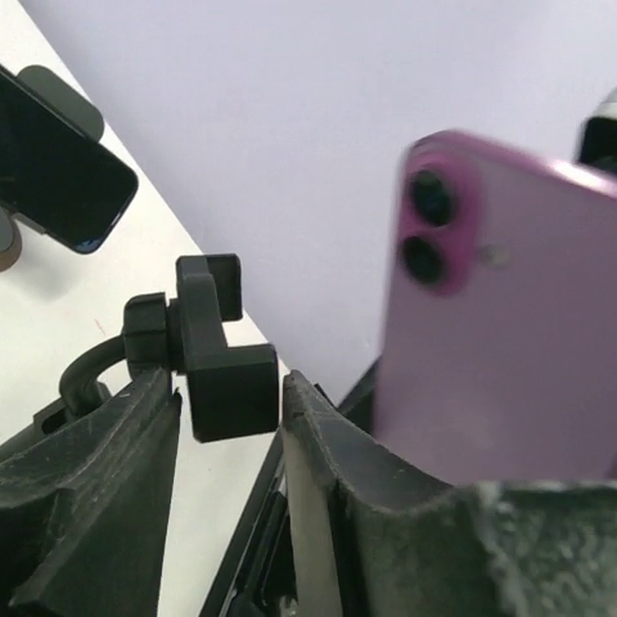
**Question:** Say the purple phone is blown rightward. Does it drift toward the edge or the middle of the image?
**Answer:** The edge

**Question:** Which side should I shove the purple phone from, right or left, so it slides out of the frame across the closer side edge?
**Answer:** Left

